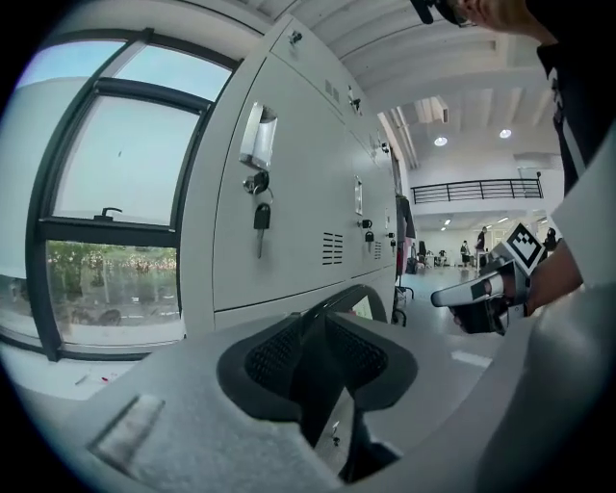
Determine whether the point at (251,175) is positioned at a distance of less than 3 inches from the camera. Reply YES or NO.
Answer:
NO
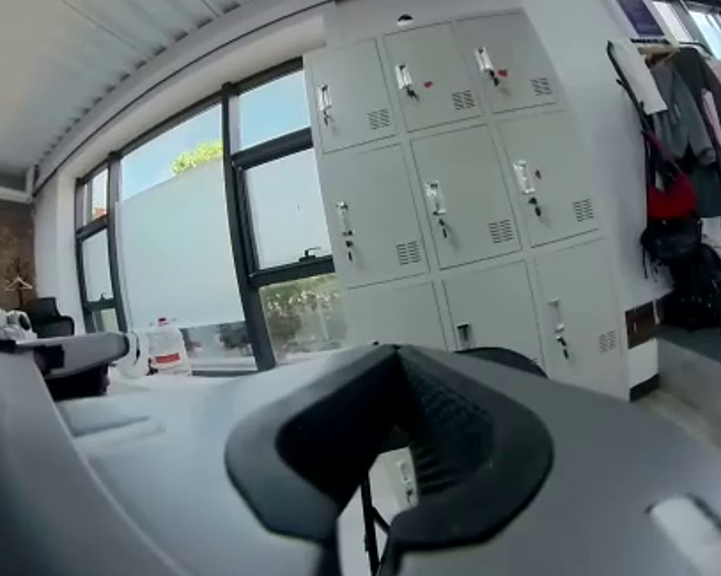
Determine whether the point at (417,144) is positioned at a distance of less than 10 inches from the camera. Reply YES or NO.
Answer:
NO
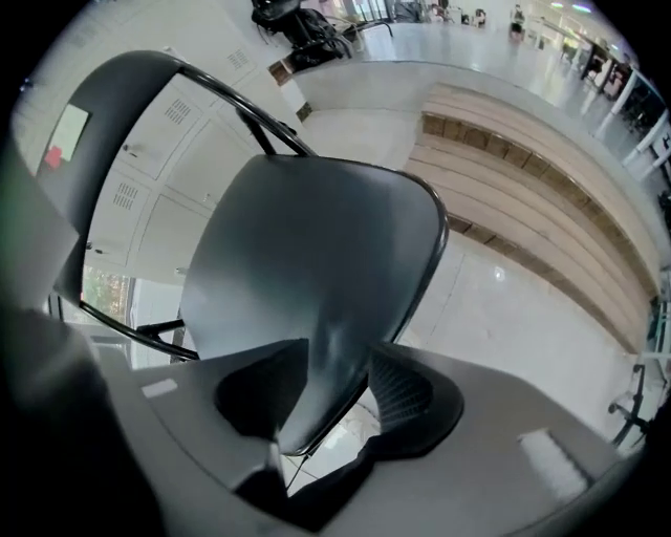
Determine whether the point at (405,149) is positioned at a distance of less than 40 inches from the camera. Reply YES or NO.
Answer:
YES
